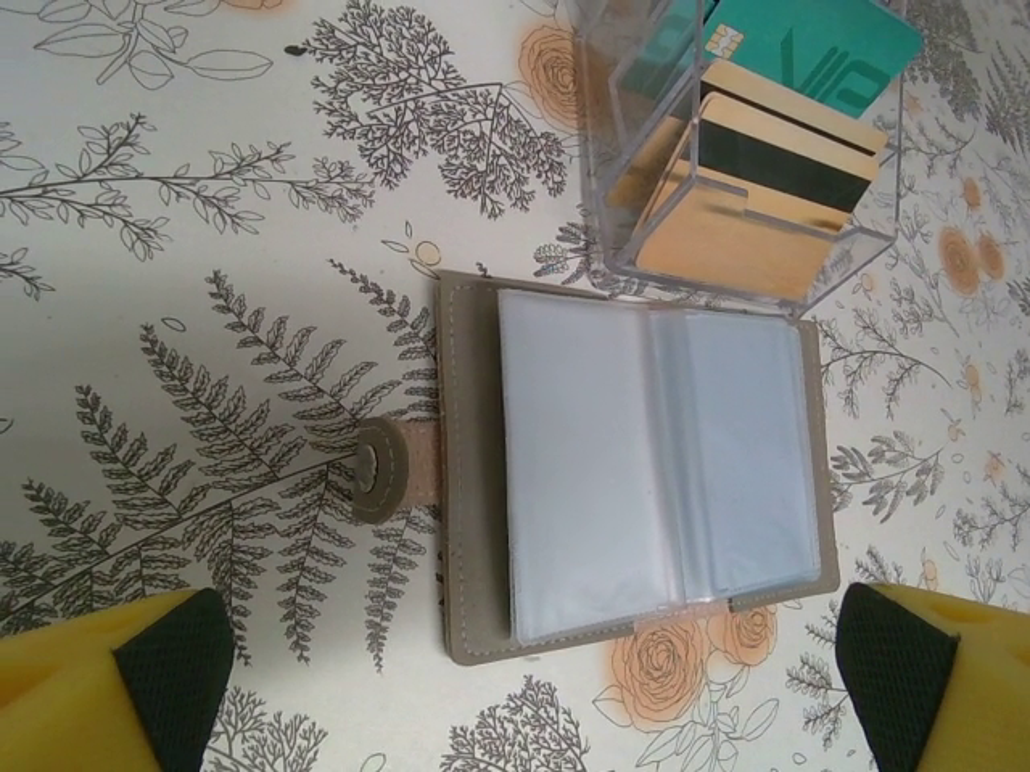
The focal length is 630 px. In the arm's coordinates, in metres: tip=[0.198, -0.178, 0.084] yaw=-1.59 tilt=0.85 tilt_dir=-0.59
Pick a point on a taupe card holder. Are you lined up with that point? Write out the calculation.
Taupe card holder: at (477, 587)
Spot straight below the gripper: (378, 587)
Error right in the image ~ 0.025 m
Error up in the image ~ -0.002 m
Image right, in the arm's axes = (cos(yaw), sin(yaw)) = (cos(-1.59), sin(-1.59)) = (-0.019, -1.000)
Image up, in the arm's axes = (-sin(yaw), cos(yaw)) = (1.000, -0.019)
Move = error right * image right + error up * image up = 0.025 * (-0.019, -1.000) + (-0.002) * (1.000, -0.019) = (-0.002, -0.025) m
Target = tip + move = (0.198, -0.178) + (-0.002, -0.025) = (0.196, -0.203) m
Length of the move = sqrt((-0.002)**2 + (-0.025)**2) = 0.025 m
Lined up (within 0.02 m)? 0.025 >= 0.02, so no
